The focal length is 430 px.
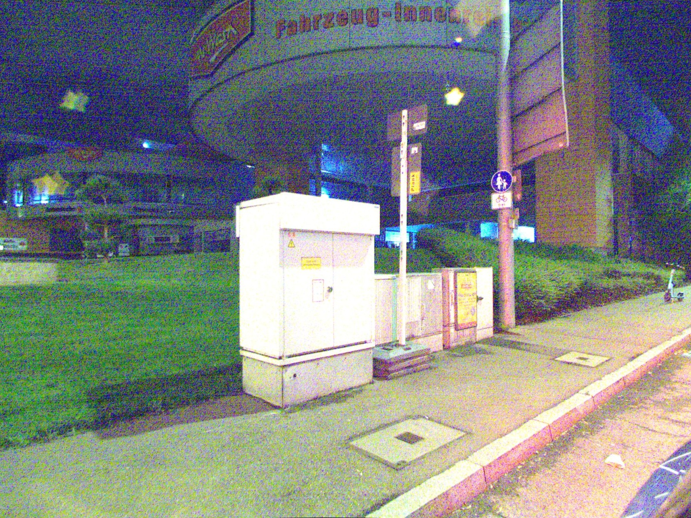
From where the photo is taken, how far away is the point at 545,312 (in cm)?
1008

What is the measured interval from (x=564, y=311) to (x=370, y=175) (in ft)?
139

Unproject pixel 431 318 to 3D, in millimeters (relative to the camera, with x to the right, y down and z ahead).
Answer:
(1224, 814, 6188)

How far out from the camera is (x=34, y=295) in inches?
230

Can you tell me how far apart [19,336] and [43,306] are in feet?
3.14

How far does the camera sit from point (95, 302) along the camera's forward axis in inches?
239

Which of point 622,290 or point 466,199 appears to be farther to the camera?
point 466,199

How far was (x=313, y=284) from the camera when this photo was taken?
4.12 m

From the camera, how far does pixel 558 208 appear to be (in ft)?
84.7

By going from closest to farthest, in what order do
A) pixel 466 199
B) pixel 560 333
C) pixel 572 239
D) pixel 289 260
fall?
pixel 289 260 → pixel 560 333 → pixel 572 239 → pixel 466 199

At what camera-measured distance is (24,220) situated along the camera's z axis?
53058mm

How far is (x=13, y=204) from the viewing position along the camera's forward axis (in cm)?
5023

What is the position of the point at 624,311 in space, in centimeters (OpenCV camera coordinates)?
(691, 126, 1095)

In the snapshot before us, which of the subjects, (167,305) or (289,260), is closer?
(289,260)

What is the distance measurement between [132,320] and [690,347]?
29.0 ft

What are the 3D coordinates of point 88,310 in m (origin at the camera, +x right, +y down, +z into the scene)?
(-3.52, 0.67, 5.74)

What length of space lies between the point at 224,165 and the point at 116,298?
4866 cm

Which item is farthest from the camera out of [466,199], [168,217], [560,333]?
[168,217]

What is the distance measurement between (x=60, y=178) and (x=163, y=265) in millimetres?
52090

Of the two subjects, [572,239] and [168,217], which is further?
[168,217]

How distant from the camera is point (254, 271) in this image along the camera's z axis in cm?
418

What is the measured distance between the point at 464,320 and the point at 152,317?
4.70m

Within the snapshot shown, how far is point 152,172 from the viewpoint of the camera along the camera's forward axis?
4764cm
